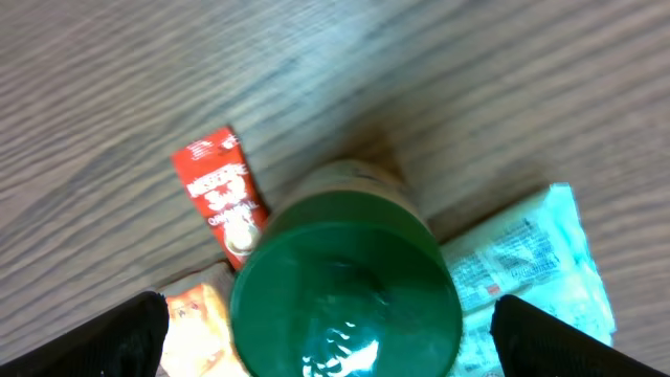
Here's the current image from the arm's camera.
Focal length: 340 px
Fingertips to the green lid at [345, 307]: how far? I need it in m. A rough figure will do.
approx. 0.01 m

